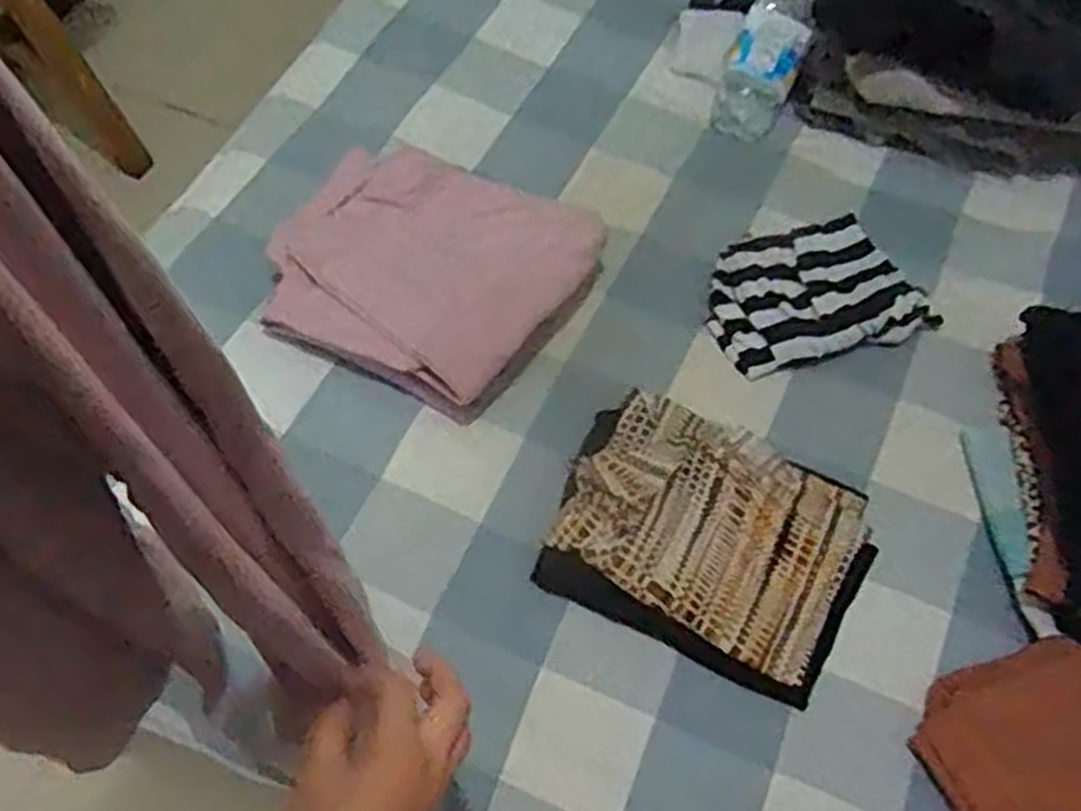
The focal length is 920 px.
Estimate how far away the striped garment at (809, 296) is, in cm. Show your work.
Endpoints: (711, 336), (918, 287)
Actual span ≈ 21.6 cm
Apparent span = √((918 − 711)² + (336 − 287)²) = 213 px
Depth = focal length × actual span / apparent span = 920 × 21.6 / 213 = 93.3 cm
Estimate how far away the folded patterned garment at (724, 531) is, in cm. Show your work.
Endpoints: (567, 474), (849, 609)
Actual span ≈ 27.4 cm
Apparent span = √((849 − 567)² + (609 − 474)²) = 313 px
Depth = focal length × actual span / apparent span = 920 × 27.4 / 313 = 80.5 cm
